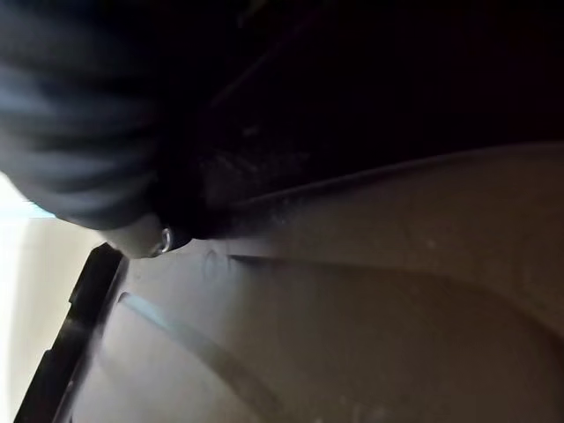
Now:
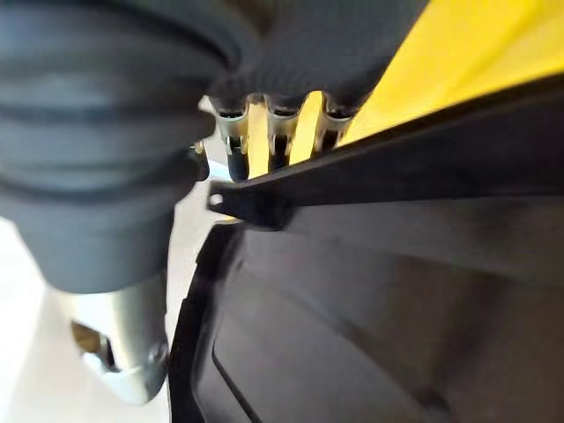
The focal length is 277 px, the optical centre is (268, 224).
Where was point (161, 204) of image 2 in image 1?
moved
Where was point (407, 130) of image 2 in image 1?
moved
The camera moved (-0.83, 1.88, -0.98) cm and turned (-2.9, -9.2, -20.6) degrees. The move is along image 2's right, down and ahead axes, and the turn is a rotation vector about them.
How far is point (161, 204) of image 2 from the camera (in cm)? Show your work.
In image 1: it moved, so can't triangulate
Depth by eye ≈ 8.9 cm
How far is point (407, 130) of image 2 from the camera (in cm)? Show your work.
In image 1: it moved, so can't triangulate
Depth by eye ≈ 8.8 cm
